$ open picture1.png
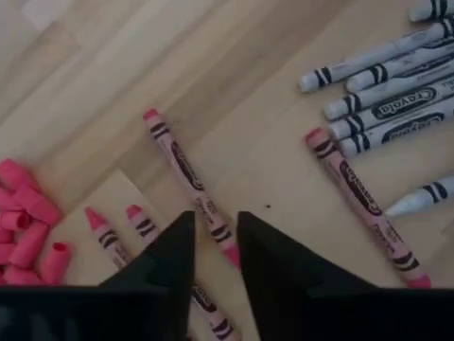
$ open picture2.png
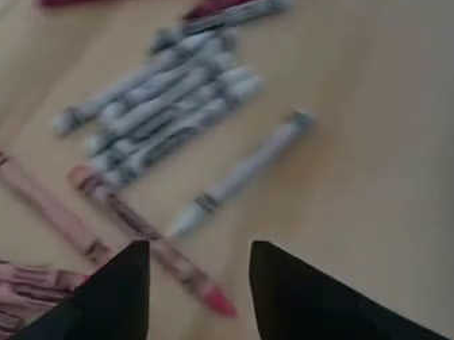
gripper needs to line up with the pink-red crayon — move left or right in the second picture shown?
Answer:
Left
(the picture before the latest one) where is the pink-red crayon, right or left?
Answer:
Right
